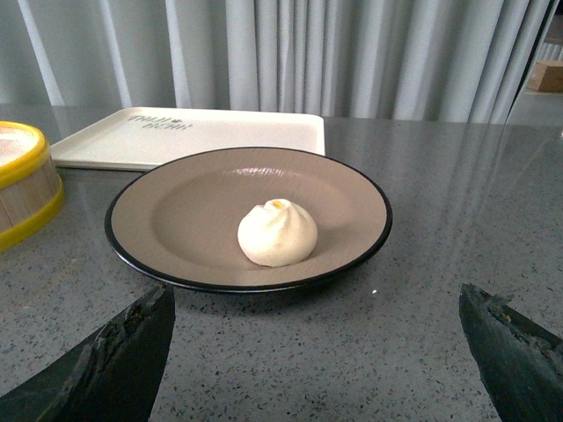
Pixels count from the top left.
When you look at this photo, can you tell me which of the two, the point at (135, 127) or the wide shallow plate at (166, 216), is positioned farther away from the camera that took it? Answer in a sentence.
The point at (135, 127), it's more distant.

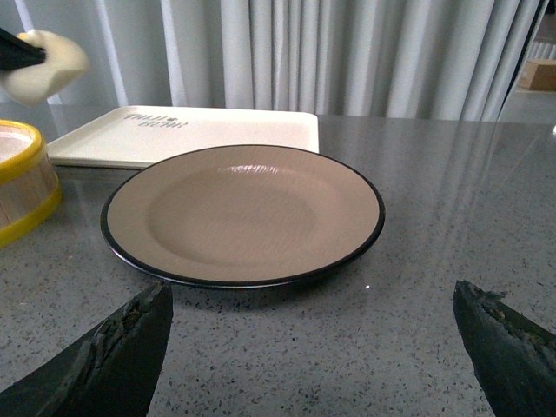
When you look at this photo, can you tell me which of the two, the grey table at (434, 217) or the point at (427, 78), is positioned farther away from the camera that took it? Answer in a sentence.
The point at (427, 78), it's more distant.

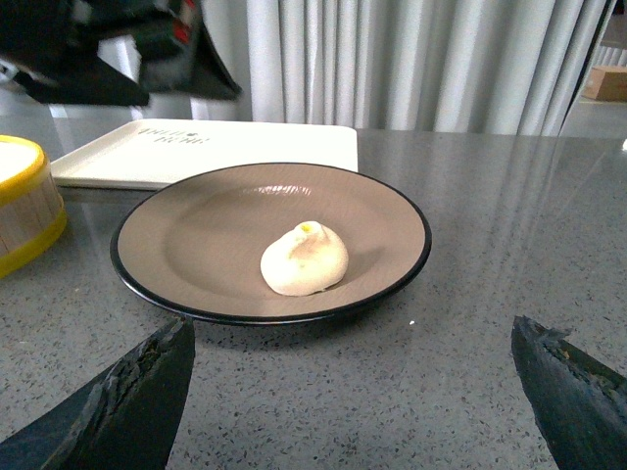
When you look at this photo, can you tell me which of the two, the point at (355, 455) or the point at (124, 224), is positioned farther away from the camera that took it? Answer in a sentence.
The point at (124, 224), it's more distant.

